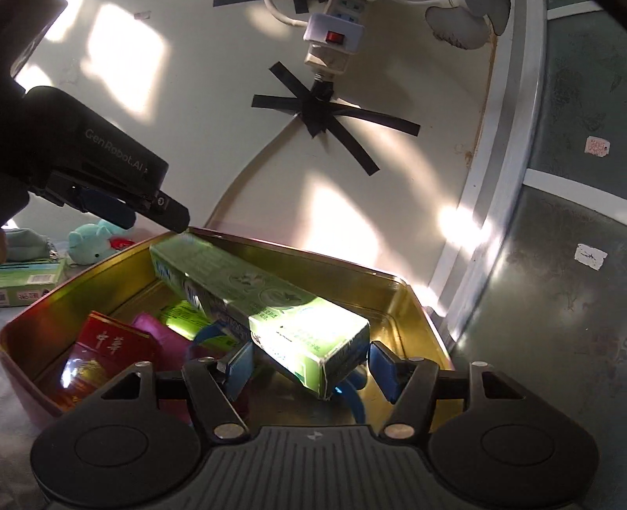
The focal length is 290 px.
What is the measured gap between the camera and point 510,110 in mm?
297

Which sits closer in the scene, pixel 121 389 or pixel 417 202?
pixel 121 389

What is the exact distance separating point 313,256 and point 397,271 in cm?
16.5

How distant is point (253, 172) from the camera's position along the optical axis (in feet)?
1.226

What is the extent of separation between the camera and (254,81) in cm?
31.9

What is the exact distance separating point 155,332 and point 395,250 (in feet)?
1.210

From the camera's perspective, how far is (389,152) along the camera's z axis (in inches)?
14.97

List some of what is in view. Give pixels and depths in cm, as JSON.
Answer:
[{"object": "long green toothpaste box", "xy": [266, 302], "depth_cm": 14.5}, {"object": "red packet", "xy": [105, 345], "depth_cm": 13.7}, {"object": "open pink biscuit tin", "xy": [387, 283], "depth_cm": 36.6}]

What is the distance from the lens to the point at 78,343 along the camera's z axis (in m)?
0.134

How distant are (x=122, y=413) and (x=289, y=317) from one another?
90 mm

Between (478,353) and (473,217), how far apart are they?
7.80 inches

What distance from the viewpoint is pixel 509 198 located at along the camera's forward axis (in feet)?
1.017

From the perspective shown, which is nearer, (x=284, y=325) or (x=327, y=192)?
(x=284, y=325)

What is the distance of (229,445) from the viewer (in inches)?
2.09

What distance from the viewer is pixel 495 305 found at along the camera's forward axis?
33.4cm

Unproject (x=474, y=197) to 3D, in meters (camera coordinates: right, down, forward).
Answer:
(0.236, -0.117, 0.381)

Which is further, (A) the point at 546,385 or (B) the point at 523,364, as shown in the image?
(B) the point at 523,364

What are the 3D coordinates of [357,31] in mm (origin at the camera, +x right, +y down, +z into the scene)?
(46, -287, 249)
